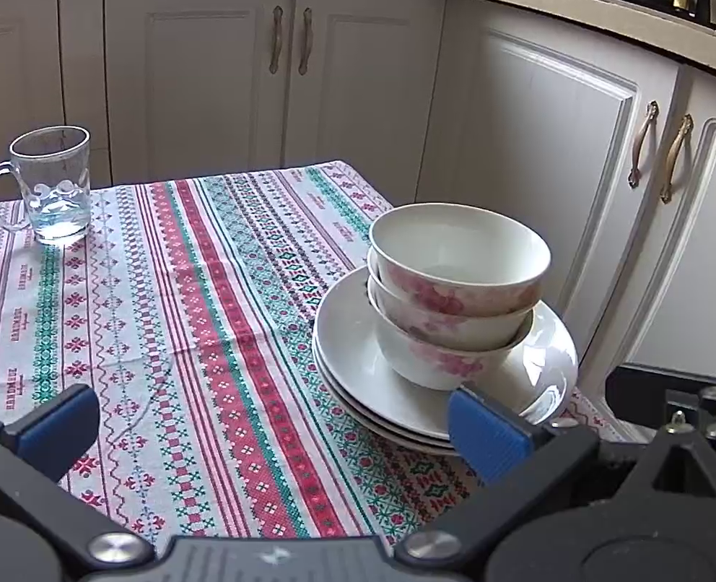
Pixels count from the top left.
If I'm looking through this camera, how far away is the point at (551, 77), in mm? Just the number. 900
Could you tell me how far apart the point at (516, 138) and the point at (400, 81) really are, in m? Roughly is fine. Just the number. 0.33
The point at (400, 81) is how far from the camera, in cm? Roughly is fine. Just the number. 119
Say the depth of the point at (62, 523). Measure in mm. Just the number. 60
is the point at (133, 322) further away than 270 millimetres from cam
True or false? true
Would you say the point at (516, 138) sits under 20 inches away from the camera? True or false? false
